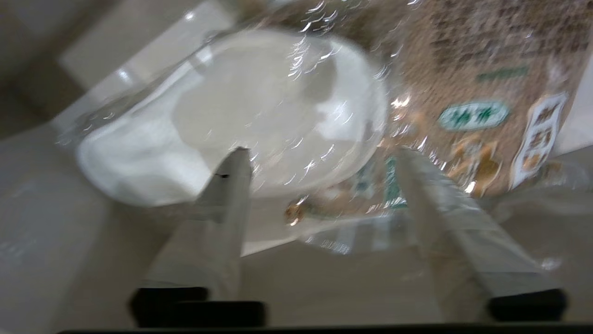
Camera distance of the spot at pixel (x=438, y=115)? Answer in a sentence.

The depth of the spot at pixel (x=438, y=115) is 19.2 centimeters.

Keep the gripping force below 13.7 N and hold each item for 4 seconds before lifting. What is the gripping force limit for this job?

13.7 N

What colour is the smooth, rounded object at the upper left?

White.

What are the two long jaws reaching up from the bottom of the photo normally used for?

They are used for gripping and picking up objects.

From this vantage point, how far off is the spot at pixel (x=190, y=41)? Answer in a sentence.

The spot at pixel (x=190, y=41) appears at a camera distance of 24.0 centimeters.

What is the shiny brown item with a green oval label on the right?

It is a printed plastic packet.

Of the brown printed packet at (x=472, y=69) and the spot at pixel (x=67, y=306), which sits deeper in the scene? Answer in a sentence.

Of the brown printed packet at (x=472, y=69) and the spot at pixel (x=67, y=306), the more distant from the viewpoint is the spot at pixel (x=67, y=306).

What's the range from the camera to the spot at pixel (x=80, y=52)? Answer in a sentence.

The spot at pixel (x=80, y=52) lies at roughly 25.6 centimeters from the camera.

